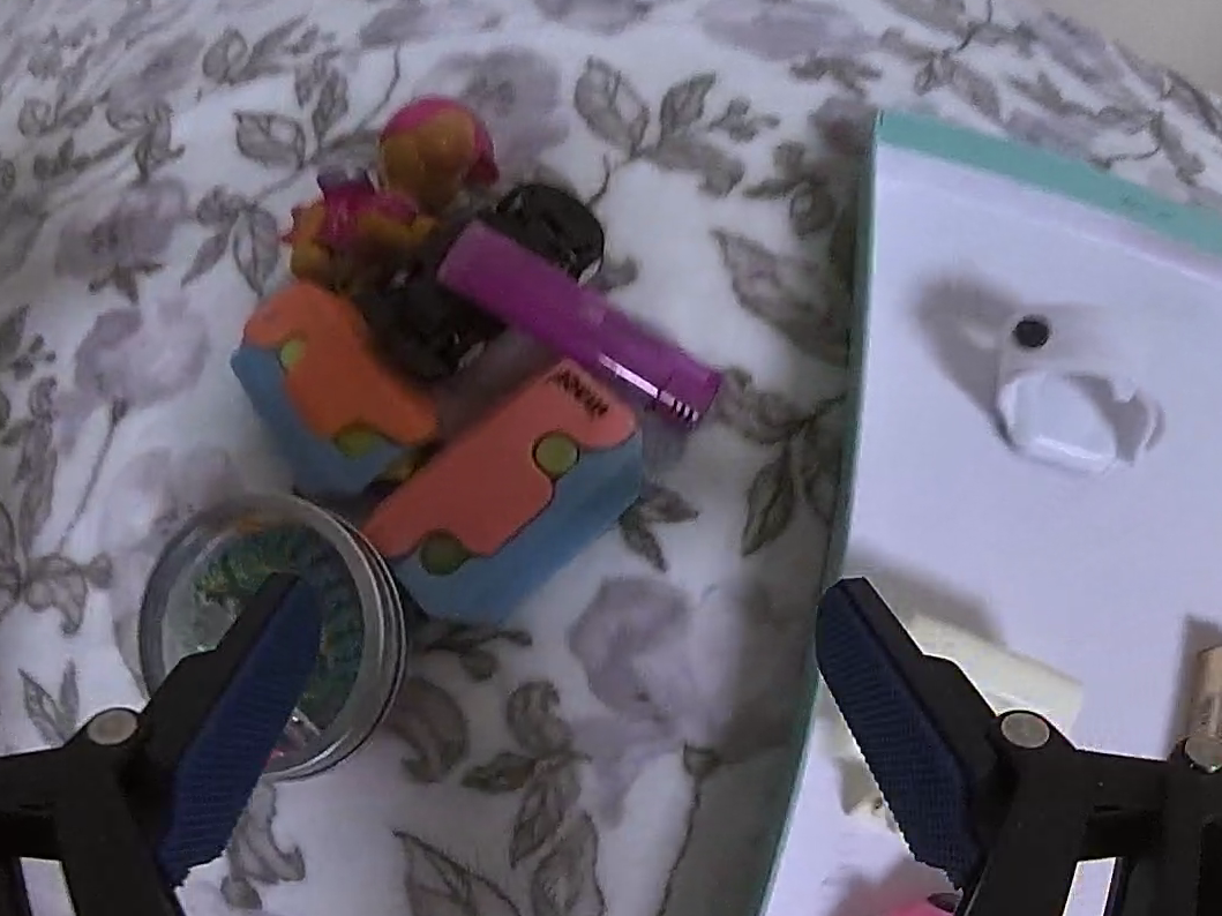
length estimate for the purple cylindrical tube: 3.2in
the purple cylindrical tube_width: 0.8in
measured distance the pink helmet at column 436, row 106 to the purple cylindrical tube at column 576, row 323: 3.6in
